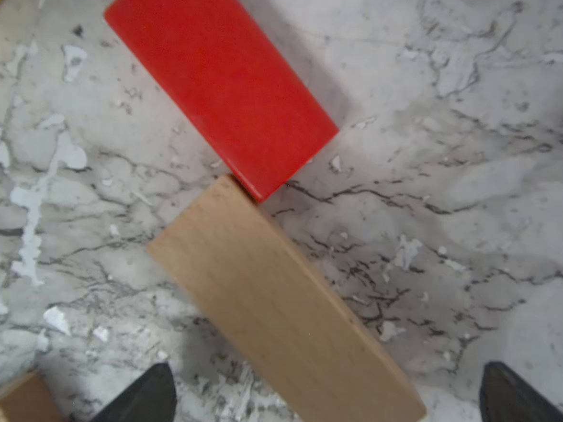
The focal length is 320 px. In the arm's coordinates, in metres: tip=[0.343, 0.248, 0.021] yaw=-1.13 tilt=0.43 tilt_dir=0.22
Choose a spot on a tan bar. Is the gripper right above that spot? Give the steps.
Tan bar: pixel (285, 314)
Spot straight below the gripper: (321, 385)
Offset right in the image ~ -0.011 m
Offset up in the image ~ 0.022 m
Image right, in the arm's axes = (cos(yaw), sin(yaw)) = (cos(-1.13), sin(-1.13)) = (0.427, -0.904)
Image up, in the arm's axes = (-sin(yaw), cos(yaw)) = (0.904, 0.427)
Move = offset right * image right + offset up * image up = -0.011 * (0.427, -0.904) + 0.022 * (0.904, 0.427) = (0.015, 0.019) m
New position = tip + move = (0.343, 0.248) + (0.015, 0.019) = (0.358, 0.267) m
Length of the move = sqrt(0.015**2 + 0.019**2) = 0.024 m
Lined up (within 0.02 m)? 0.024 >= 0.02, so no
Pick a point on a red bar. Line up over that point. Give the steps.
Red bar: pixel (220, 65)
Spot straight below the gripper: (321, 385)
Offset right in the image ~ -0.027 m
Offset up in the image ~ 0.083 m
Image right, in the arm's axes = (cos(yaw), sin(yaw)) = (cos(-1.13), sin(-1.13)) = (0.427, -0.904)
Image up, in the arm's axes = (-sin(yaw), cos(yaw)) = (0.904, 0.427)
Move = offset right * image right + offset up * image up = -0.027 * (0.427, -0.904) + 0.083 * (0.904, 0.427) = (0.064, 0.060) m
New position = tip + move = (0.343, 0.248) + (0.064, 0.060) = (0.407, 0.308) m
Length of the move = sqrt(0.064**2 + 0.060**2) = 0.088 m
Lined up before the move (within 0.02 m)? 0.088 >= 0.02, so no
